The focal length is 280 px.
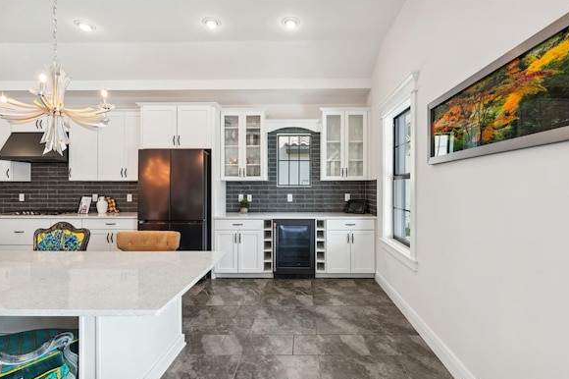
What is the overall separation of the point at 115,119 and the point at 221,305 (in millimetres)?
3121

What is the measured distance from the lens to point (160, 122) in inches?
155

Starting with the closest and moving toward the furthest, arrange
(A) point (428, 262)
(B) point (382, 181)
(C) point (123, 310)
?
(C) point (123, 310) → (A) point (428, 262) → (B) point (382, 181)

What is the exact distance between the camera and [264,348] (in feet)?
7.47

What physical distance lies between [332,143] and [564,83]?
3227mm

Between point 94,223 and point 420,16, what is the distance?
179 inches

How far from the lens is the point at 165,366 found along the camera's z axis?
6.59 ft

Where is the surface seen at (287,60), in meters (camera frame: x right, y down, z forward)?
(0.05, -1.77, 3.76)

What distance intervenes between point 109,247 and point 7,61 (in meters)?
2.84

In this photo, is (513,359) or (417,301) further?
(417,301)

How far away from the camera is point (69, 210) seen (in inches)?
178

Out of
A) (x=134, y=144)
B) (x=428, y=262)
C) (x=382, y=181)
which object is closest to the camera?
(x=428, y=262)

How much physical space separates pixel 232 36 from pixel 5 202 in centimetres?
451

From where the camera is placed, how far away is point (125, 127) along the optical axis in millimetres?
4160

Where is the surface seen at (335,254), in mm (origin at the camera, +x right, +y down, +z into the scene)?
(724, 926, 3912)

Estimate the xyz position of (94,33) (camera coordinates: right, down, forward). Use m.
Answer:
(-2.31, -1.90, 3.42)

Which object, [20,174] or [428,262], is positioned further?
[20,174]

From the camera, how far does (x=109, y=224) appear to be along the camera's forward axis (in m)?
3.90

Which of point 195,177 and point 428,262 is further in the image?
point 195,177

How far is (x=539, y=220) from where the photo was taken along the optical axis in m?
1.17

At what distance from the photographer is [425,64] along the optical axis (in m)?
2.25

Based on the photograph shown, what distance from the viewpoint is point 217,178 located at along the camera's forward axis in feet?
13.4

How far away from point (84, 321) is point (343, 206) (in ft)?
12.2
